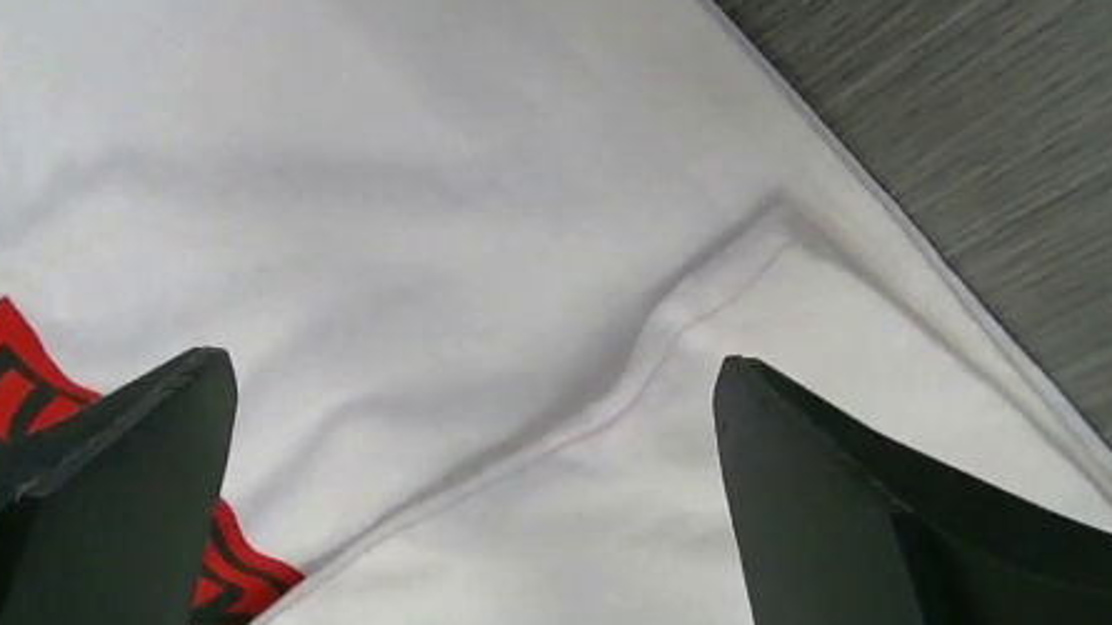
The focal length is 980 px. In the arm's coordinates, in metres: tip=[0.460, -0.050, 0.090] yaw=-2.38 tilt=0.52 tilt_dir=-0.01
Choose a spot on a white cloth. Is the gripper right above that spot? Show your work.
White cloth: pixel (163, 1)
Going straight down, the gripper lands at: (599, 184)
Error right in the picture ≈ -0.105 m
Error up in the picture ≈ 0.028 m
Picture right, in the arm's axes = (cos(yaw), sin(yaw)) = (cos(-2.38), sin(-2.38)) = (-0.724, -0.690)
Picture up, in the arm's axes = (-sin(yaw), cos(yaw)) = (0.690, -0.724)
Move = error right * picture right + error up * picture up = -0.105 * (-0.724, -0.690) + 0.028 * (0.690, -0.724) = (0.095, 0.052) m
Goal = tip + move = (0.460, -0.050) + (0.095, 0.052) = (0.555, 0.002) m
Distance to move = sqrt(0.095^2 + 0.052^2) = 0.108 m
Lined up (within 0.02 m)? 0.108 >= 0.02, so no
